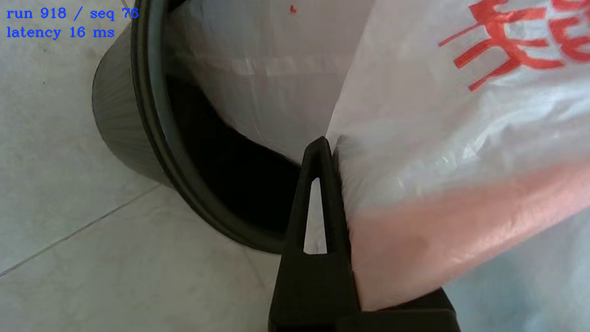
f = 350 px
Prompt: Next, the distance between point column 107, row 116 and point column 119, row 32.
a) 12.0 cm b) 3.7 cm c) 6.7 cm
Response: a

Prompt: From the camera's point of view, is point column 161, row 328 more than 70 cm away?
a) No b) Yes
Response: a

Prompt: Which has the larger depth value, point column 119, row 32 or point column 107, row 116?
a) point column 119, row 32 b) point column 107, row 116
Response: a

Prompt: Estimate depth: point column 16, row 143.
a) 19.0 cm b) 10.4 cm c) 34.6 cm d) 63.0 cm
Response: c

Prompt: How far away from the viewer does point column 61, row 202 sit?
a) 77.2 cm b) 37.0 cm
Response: b

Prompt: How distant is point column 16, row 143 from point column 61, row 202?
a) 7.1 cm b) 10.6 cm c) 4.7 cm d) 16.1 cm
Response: a

